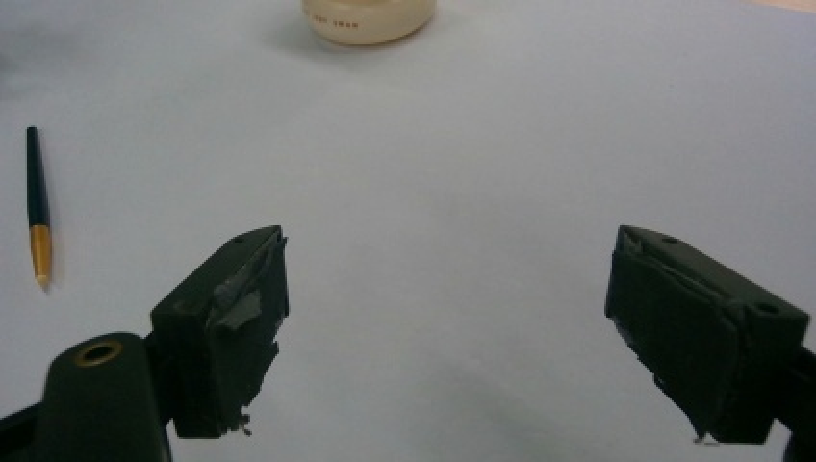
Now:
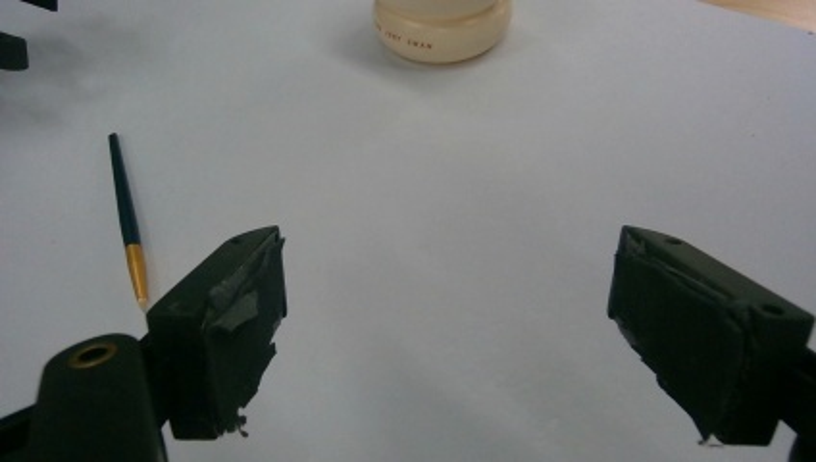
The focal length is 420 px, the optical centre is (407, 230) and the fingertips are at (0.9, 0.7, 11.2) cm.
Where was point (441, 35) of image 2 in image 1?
[367, 15]
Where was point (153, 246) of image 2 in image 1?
[63, 228]
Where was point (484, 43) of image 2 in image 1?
[412, 21]
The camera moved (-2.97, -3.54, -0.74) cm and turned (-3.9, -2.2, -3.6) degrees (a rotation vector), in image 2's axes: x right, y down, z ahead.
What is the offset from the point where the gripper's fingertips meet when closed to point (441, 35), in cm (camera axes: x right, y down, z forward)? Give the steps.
Match in image 1: (367, 15)
Lens distortion: small
Without the rotation = (367, 15) rotated by (3.9, 2.2, 3.6) degrees = (397, -24)
Disparity in y = -24 - 35 = -59 px
Pixels from centre = -24 - 230 = -254 px
Depth = (focal length * move down - pixels from centre * move ahead) / disparity = (420 * (-3.54) - (-254) * (-0.74)) / (-59) = (-1486.8 - 187.96) / (-59) = -1674.76 / (-59) = 28.4 cm
Right of the camera = (x - centre x) * depth / focal length = (441 - 407) * 28.4 / 420 = 2.3 cm
Down from the camera = (y - centre y) * depth / focal length = (35 - 230) * 28.4 / 420 = -13.2 cm
Offset = (right, down, depth) - fingertips = (2.3, -13.2, 28.4) - (0.9, 0.7, 11.2) = (1.4, -13.9, 17.2) cm
Would the fingertips close on that exact spot? no
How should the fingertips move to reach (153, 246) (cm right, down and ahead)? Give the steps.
Match in image 1: (63, 228)
Lens distortion: small
Without the rotation = (63, 228) rotated by (3.9, 2.2, 3.6) degrees = (89, 179)
Disparity in y = 179 - 246 = -67 px
Pixels from centre = 179 - 230 = -51 px
Depth = (focal length * move down - pixels from centre * move ahead) / disparity = (420 * (-3.54) - (-51) * (-0.74)) / (-67) = (-1486.8 - 37.74) / (-67) = -1524.54 / (-67) = 22.8 cm
Right of the camera = (x - centre x) * depth / focal length = (153 - 407) * 22.8 / 420 = -13.8 cm
Down from the camera = (y - centre y) * depth / focal length = (246 - 230) * 22.8 / 420 = 0.9 cm
Offset = (right, down, depth) - fingertips = (-13.8, 0.9, 22.8) - (0.9, 0.7, 11.2) = (-14.7, 0.2, 11.6) cm
Would the fingertips close on that exact spot? no
